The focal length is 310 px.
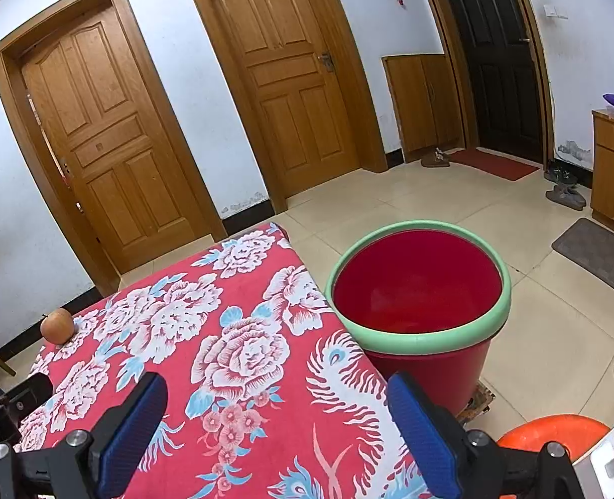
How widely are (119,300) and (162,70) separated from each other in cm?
160.7

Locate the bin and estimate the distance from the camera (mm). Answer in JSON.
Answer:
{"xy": [418, 304], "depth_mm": 498}

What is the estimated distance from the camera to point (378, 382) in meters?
0.236

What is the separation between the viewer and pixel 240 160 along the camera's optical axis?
1.890 meters

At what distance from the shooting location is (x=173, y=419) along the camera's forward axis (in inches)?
9.66

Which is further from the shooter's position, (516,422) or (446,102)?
(446,102)

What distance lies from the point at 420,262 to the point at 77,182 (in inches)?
86.45

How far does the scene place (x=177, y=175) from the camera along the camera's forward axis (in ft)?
6.307

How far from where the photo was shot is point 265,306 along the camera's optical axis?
0.366 metres

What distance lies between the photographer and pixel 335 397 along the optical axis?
235 millimetres

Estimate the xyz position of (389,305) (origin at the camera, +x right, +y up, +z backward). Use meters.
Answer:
(0.140, -0.091, -0.499)

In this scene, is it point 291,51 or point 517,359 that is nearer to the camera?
point 517,359

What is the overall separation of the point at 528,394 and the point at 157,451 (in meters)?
0.881

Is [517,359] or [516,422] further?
[517,359]

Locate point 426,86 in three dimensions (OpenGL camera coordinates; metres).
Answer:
(1.006, 1.374, -2.165)

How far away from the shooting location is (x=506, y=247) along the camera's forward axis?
1.184 m

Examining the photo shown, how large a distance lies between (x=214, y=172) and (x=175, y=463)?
184.1 centimetres

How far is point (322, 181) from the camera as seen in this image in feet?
7.981
